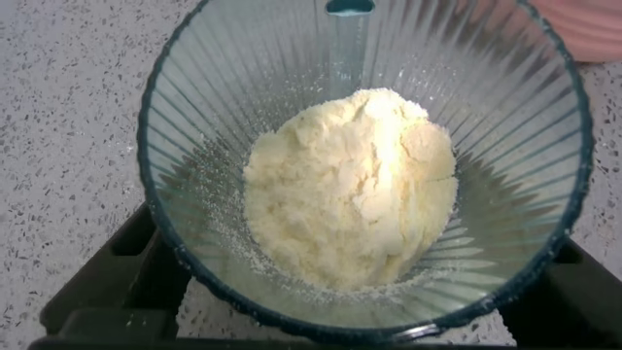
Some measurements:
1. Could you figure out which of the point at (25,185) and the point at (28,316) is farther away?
The point at (25,185).
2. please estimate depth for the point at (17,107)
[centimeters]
20.4 centimetres.
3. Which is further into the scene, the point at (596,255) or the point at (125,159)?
The point at (125,159).
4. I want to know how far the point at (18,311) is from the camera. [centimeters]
16.0 centimetres.
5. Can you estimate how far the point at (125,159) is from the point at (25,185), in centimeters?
6.2 centimetres.
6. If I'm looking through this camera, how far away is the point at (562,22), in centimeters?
13.1 centimetres.
